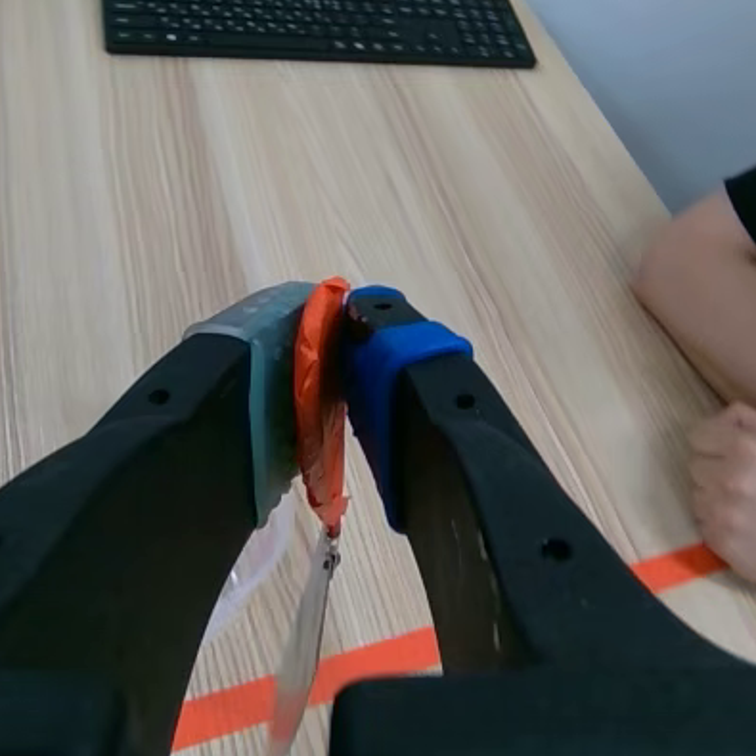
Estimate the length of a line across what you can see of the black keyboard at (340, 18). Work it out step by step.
Actual size ≈ 40.3 cm
Endpoints: (104, 7), (520, 28)
Apparent size = √((520 − 104)² + (28 − 7)²) = 417 px
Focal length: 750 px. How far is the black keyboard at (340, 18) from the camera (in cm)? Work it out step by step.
Depth = focal length × actual size ÷ apparent size = 750 × 40.3 ÷ 417 = 72.5 cm
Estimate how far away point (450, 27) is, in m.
0.749
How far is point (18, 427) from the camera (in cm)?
42.3
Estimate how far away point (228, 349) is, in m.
0.099
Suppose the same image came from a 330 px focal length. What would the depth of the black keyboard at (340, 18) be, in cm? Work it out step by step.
Depth = focal length × actual size ÷ apparent size = 330 × 40.3 ÷ 417 = 31.9 cm
